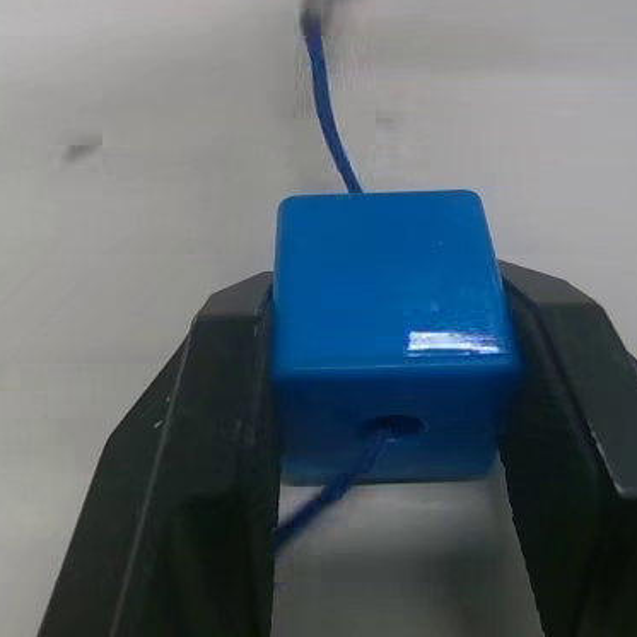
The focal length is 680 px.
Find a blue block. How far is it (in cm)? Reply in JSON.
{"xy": [395, 337], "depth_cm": 7.6}
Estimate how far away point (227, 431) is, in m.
0.064
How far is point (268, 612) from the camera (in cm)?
7.1
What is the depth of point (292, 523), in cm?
9.1
